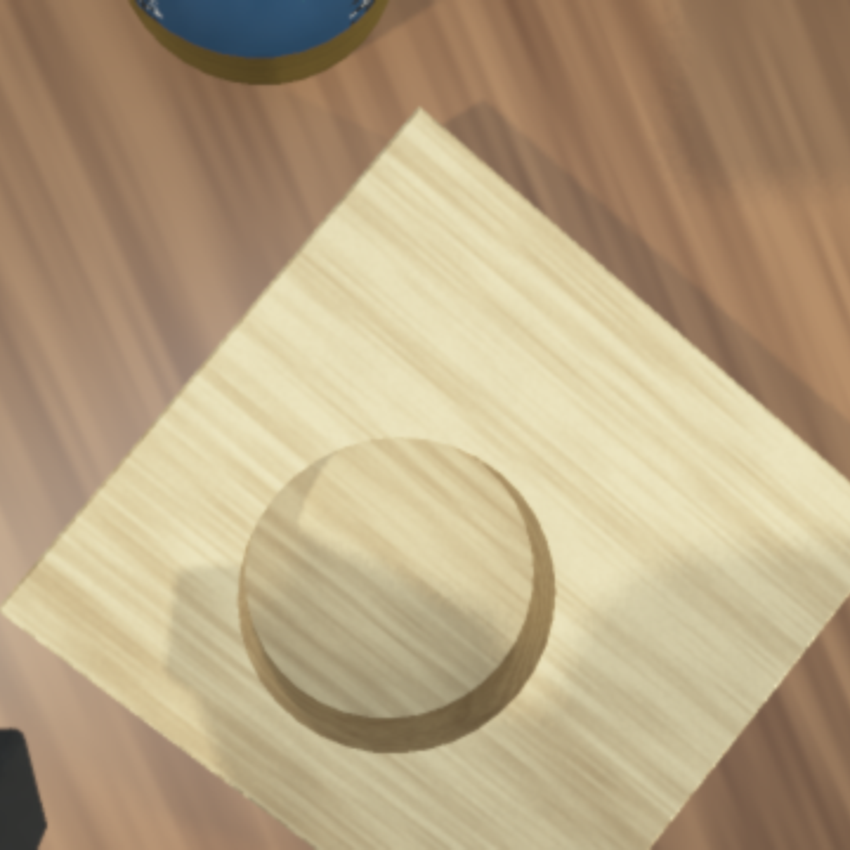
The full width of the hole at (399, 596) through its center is 1.7 in.
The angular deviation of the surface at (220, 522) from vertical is 90°.
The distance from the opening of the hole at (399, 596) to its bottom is 0.6 in.
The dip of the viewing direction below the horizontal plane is 84°.
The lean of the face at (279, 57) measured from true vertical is 1°.
